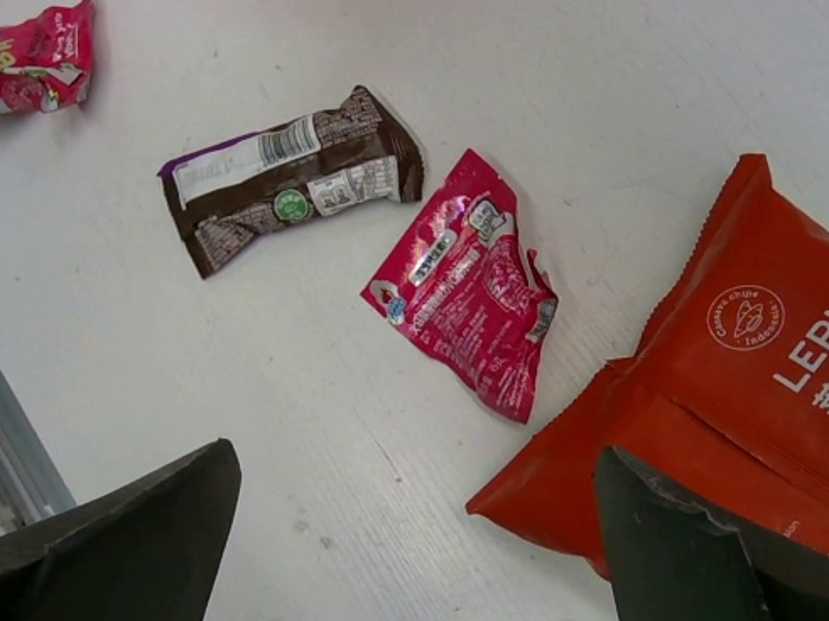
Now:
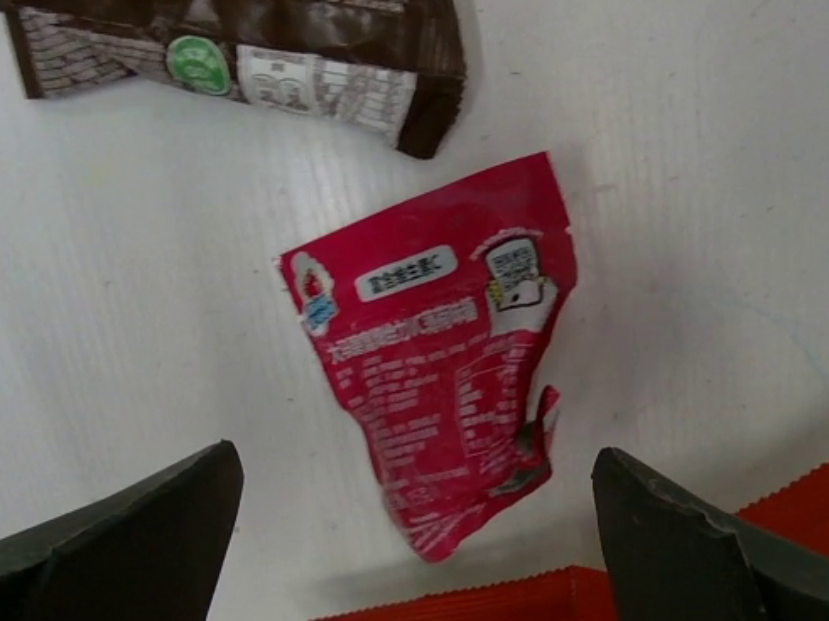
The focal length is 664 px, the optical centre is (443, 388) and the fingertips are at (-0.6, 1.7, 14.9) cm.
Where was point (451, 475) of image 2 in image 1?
[505, 329]
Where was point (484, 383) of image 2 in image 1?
[496, 272]
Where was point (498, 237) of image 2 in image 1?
[470, 207]
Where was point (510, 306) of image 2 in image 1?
[492, 233]
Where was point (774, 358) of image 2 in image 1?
[652, 203]
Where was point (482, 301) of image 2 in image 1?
[478, 245]
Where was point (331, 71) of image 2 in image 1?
[355, 171]
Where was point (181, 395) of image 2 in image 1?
[334, 403]
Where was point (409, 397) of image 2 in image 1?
[463, 312]
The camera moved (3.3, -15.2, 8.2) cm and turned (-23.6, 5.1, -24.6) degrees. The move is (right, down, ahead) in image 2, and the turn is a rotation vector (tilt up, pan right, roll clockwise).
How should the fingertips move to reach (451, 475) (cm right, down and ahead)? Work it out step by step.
Match in image 1: (505, 329)
Lens distortion: small
With the camera's turn undone = (505, 329) rotated by (23.6, -5.1, 24.6) degrees = (535, 60)
Disparity in y = 60 - 475 = -415 px
Pixels from centre = 60 - 388 = -328 px
Depth = (focal length * move down - pixels from centre * move ahead) / disparity = (664 * (-15.2) - (-328) * 8.2) / (-415) = (-10092.8 - (-2689.6)) / (-415) = -7403.2 / (-415) = 17.8 cm
Right of the camera = (x - centre x) * depth / focal length = (451 - 443) * 17.8 / 664 = 0.2 cm
Down from the camera = (y - centre y) * depth / focal length = (475 - 388) * 17.8 / 664 = 2.3 cm
From the fingertips = (right, down, depth) - fingertips = (0.2, 2.3, 17.8) - (-0.6, 1.7, 14.9) = (0.8, 0.6, 2.9) cm
Between the fingers? no
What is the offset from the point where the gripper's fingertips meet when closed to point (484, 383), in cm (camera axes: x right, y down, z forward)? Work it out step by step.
Match in image 1: (496, 272)
Lens distortion: small
With the camera's turn undone = (496, 272) rotated by (23.6, -5.1, 24.6) degrees = (557, -12)
Disparity in y = -12 - 383 = -395 px
Pixels from centre = -12 - 388 = -400 px
Depth = (focal length * move down - pixels from centre * move ahead) / disparity = (664 * (-15.2) - (-400) * 8.2) / (-395) = (-10092.8 - (-3280)) / (-395) = -6812.8 / (-395) = 17.2 cm
Right of the camera = (x - centre x) * depth / focal length = (484 - 443) * 17.2 / 664 = 1.1 cm
Down from the camera = (y - centre y) * depth / focal length = (383 - 388) * 17.2 / 664 = -0.1 cm
From the fingertips = (right, down, depth) - fingertips = (1.1, -0.1, 17.2) - (-0.6, 1.7, 14.9) = (1.7, -1.8, 2.3) cm
Between the fingers? no
